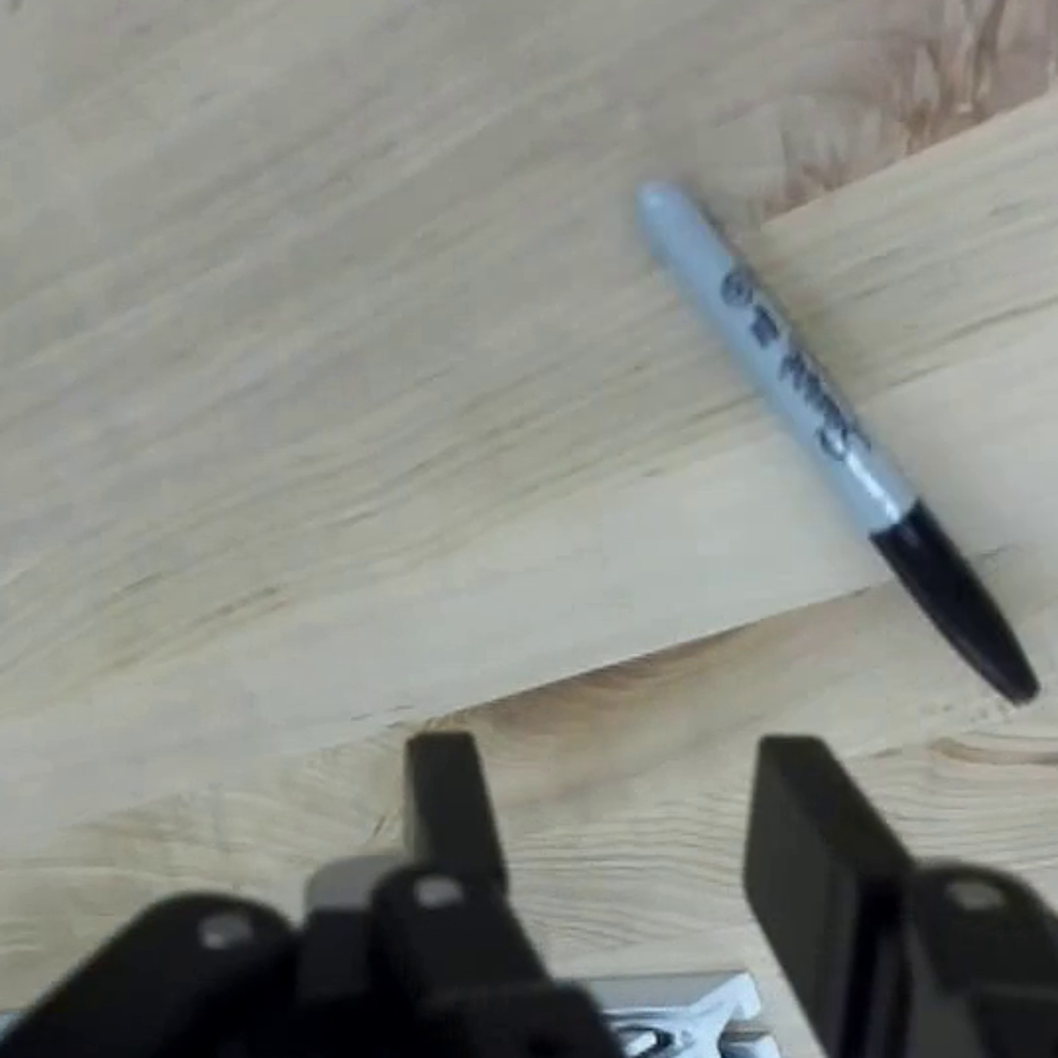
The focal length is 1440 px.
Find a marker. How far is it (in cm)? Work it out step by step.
Pixel: (714, 280)
Opposite edges: (642, 185), (1030, 698)
Span in pixels = sqrt((1030 - 642)**2 + (698 - 185)**2) = 643 px
True span ~ 14.0 cm
Depth = focal length * true span / span in pixels = 1440 * 14.0 / 643 = 31.4 cm
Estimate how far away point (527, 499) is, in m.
0.348
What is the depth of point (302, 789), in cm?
42.4
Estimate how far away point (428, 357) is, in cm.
33.8
